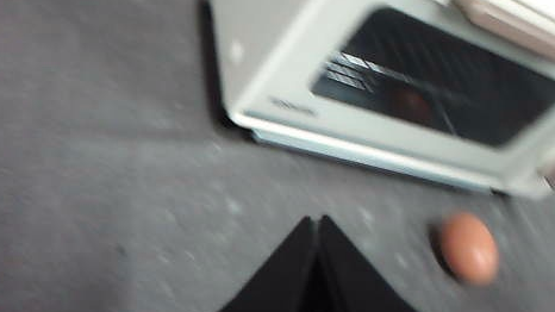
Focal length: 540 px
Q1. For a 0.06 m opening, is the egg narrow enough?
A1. yes

